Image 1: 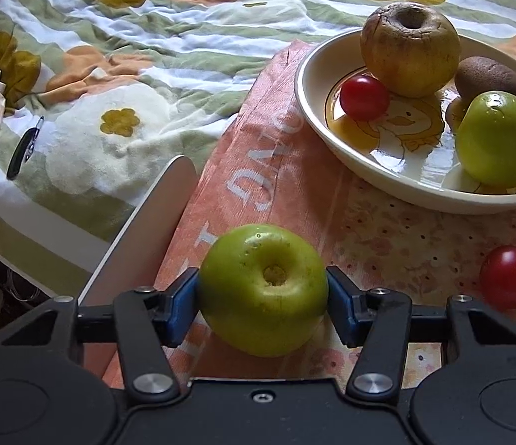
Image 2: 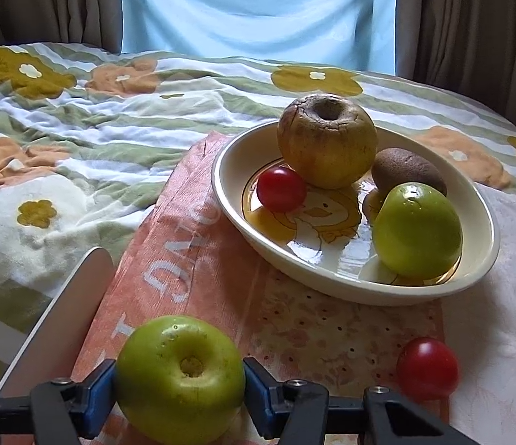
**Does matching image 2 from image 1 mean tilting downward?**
no

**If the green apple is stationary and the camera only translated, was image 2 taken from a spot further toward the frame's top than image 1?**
yes

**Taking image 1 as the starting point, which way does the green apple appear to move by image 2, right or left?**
left

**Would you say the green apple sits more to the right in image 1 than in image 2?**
yes

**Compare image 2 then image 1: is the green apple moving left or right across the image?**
right

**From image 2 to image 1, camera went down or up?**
down

